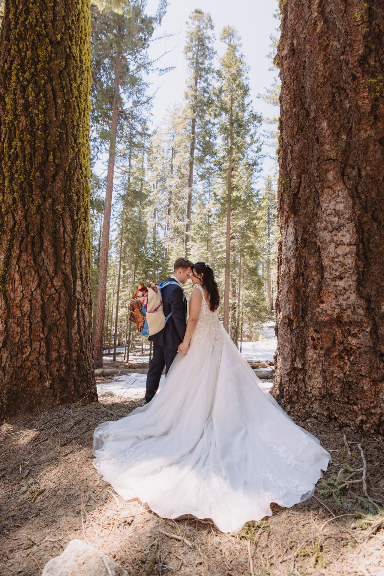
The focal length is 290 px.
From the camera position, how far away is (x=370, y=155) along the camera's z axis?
2605 mm

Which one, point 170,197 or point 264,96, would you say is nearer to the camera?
point 264,96

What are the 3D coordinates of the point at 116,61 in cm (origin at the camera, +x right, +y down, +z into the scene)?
(-308, -928, 1191)

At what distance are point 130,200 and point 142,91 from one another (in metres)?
4.66

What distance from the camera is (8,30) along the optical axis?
330 cm

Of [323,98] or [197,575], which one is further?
[323,98]

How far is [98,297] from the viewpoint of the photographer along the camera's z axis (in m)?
12.3

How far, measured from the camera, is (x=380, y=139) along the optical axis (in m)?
2.59

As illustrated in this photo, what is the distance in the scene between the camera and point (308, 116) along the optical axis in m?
2.96

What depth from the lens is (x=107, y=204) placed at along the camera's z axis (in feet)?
39.1

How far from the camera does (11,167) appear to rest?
3.25 m

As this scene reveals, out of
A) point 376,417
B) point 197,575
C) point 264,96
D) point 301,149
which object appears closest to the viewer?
point 197,575

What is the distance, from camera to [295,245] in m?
3.03

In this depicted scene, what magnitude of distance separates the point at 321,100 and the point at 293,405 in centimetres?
306

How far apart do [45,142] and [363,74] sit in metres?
3.33

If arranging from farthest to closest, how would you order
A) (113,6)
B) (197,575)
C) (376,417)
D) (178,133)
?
(178,133) → (113,6) → (376,417) → (197,575)

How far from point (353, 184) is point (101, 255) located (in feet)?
34.9

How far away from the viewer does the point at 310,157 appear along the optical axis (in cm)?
292

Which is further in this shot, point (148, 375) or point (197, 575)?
point (148, 375)

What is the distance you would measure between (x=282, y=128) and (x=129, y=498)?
150 inches

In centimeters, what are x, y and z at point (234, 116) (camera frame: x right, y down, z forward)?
(205, -823, 1401)

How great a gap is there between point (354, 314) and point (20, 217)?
356 centimetres

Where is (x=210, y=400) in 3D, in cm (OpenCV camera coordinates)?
(20, 119, 309)
